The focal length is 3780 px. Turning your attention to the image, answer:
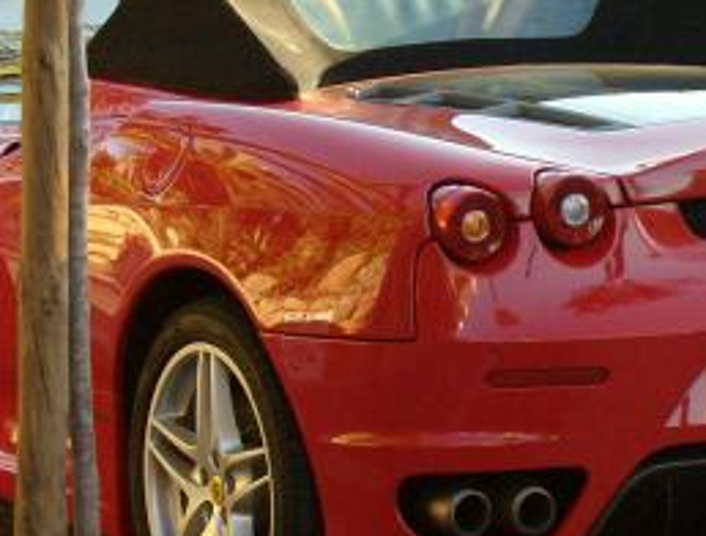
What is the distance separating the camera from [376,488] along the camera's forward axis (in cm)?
603

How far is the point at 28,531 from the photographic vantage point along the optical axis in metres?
5.79

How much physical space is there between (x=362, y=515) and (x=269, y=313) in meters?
0.39

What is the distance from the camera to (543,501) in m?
6.03

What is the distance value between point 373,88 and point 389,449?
97cm

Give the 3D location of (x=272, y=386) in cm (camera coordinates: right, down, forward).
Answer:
(-13, 19, 620)

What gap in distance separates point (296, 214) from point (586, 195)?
53 cm

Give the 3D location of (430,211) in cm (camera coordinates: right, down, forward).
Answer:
(12, -9, 600)

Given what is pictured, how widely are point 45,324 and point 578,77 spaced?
1.45 metres

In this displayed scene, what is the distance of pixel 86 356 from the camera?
591cm

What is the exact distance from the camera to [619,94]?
6620 mm

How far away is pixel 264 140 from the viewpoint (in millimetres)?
6422

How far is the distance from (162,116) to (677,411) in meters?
1.21

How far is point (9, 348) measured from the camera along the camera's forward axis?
22.8ft

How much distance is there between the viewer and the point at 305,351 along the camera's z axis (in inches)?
241

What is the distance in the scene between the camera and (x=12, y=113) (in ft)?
24.0

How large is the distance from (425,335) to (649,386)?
366mm

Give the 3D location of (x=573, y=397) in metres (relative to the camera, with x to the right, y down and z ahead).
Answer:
(0.35, 0.21, 5.97)
